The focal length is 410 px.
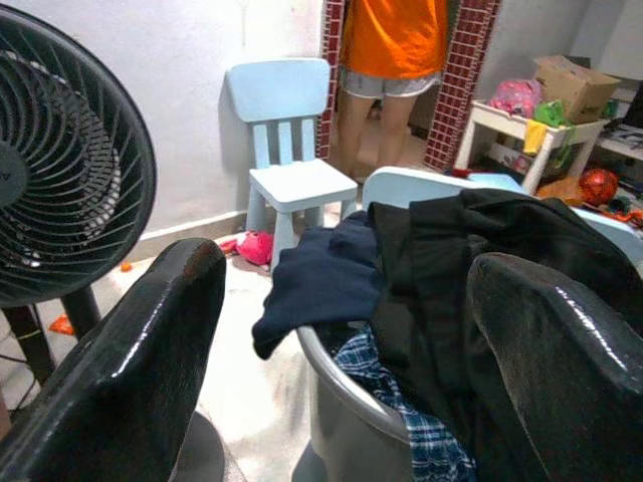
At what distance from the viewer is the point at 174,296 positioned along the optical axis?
0.071 metres

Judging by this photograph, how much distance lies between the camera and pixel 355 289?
1.355ft

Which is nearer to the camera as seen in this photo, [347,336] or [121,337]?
[121,337]

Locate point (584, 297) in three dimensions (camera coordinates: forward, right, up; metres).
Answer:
(0.071, 0.046, -0.010)

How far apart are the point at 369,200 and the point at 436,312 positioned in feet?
1.050

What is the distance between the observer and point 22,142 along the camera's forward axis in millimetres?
353

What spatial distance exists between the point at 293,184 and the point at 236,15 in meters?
0.540

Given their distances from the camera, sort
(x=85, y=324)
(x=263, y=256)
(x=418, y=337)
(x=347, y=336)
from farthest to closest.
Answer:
(x=263, y=256) → (x=85, y=324) → (x=347, y=336) → (x=418, y=337)

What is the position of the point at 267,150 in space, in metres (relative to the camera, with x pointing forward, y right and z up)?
(1.442, -0.199, 0.317)

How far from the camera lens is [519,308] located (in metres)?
0.081

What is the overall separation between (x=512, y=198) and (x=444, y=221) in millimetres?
64

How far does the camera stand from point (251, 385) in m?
1.038

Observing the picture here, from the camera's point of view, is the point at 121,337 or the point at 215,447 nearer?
the point at 121,337

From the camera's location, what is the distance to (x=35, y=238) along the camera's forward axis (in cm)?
38.1

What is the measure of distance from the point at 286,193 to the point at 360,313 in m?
0.948

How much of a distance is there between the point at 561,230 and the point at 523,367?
299 millimetres

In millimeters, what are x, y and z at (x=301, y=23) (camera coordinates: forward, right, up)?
(1364, -74, 727)

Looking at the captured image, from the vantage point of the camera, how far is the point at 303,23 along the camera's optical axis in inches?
53.87

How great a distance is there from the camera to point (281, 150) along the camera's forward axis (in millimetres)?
1469

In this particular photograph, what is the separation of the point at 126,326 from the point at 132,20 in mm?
1280

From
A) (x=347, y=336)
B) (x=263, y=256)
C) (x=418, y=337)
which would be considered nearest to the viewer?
(x=418, y=337)

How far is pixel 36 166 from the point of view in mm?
362

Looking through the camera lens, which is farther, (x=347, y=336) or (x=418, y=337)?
(x=347, y=336)
